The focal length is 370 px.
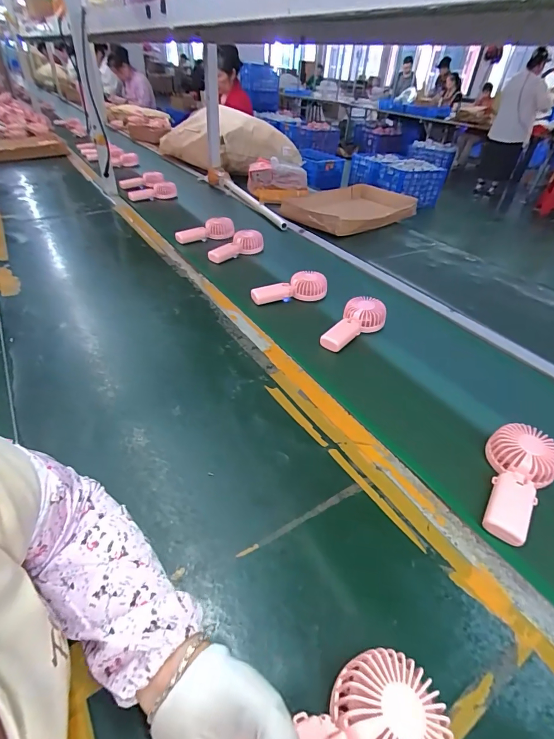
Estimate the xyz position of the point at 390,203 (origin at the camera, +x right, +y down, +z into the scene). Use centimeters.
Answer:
(44.9, -65.9, 145.3)

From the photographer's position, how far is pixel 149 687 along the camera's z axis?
0.271m

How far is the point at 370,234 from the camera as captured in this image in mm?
1248

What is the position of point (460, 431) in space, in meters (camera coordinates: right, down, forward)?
(0.290, 0.098, 0.579)

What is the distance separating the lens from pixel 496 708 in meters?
0.320

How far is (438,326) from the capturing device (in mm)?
808

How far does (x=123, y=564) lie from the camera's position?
1.065 feet

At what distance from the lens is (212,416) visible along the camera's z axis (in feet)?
1.837

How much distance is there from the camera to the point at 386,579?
39.7 cm

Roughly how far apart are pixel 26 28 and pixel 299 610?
2.624 m

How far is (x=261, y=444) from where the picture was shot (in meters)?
0.523

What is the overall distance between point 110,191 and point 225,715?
153.2 centimetres

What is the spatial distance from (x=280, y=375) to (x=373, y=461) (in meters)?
0.218

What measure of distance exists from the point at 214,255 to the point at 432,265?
634mm

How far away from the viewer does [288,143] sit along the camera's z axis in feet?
5.527

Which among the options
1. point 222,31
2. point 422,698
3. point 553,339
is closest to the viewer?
point 422,698

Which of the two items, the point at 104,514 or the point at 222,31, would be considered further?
the point at 222,31

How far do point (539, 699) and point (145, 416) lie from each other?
0.534 metres

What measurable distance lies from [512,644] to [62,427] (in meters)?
0.588

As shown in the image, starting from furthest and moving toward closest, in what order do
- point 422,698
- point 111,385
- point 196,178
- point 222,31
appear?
point 196,178
point 222,31
point 111,385
point 422,698

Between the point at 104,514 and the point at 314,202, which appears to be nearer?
the point at 104,514

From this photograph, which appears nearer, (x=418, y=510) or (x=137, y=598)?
(x=137, y=598)

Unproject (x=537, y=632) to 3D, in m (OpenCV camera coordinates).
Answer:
(0.259, 0.261, 0.366)
